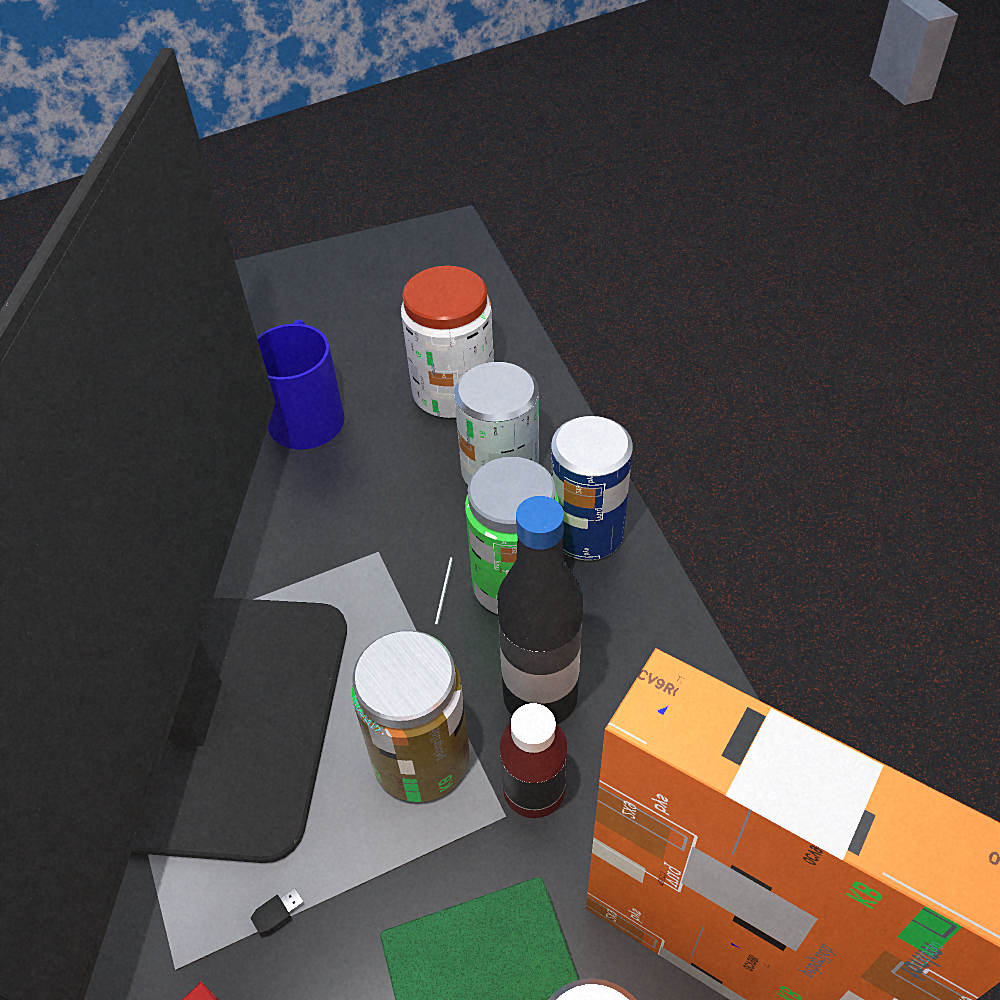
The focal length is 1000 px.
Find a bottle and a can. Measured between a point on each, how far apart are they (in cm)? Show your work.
Bottle: pixel (533, 762), depth ≈ 68.0 cm
Can: pixel (592, 484), depth ≈ 80.4 cm
Offset in the image plane ≈ 19.7 cm
Depth offset = 80.4 - 68.0 = 12.4 cm
Straight-line distance = sqrt(offset in the image plane^2 + depth offset^2) = sqrt(19.7^2 + 12.4^2) = 23.3 cm
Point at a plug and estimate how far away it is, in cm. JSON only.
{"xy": [276, 912], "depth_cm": 69.3}
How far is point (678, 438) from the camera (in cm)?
225.7
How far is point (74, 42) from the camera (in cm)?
276.4
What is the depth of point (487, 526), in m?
0.764
